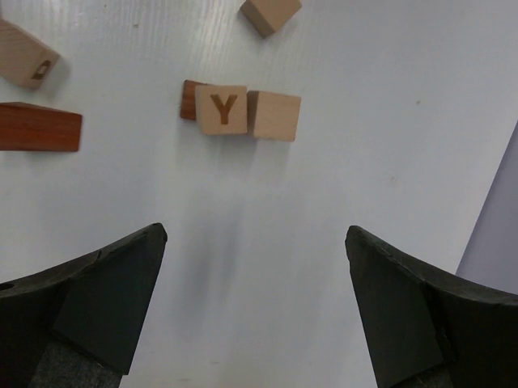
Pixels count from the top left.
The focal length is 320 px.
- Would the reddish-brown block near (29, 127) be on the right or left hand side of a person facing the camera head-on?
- Right.
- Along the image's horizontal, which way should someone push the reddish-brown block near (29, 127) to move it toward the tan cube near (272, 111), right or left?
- Right.
